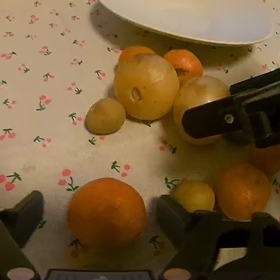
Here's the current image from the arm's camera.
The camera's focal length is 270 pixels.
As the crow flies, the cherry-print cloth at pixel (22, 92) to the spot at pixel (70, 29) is 0.109 metres.
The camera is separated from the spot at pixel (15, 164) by 0.172 metres.
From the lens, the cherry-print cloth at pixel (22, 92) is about 0.215 metres away.
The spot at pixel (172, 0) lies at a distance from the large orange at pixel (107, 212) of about 0.302 metres.
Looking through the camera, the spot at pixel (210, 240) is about 0.078 metres away.
